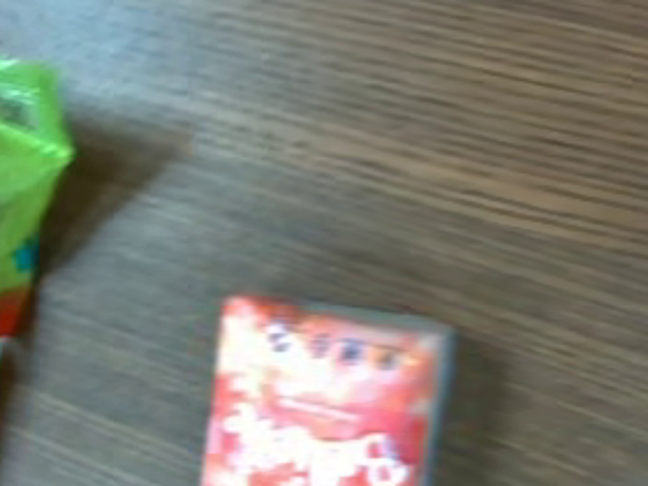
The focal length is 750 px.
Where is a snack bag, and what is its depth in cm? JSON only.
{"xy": [332, 371], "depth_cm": 16.7}
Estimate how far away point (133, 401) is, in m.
0.212
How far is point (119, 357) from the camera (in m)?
0.213
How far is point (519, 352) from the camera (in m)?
0.187
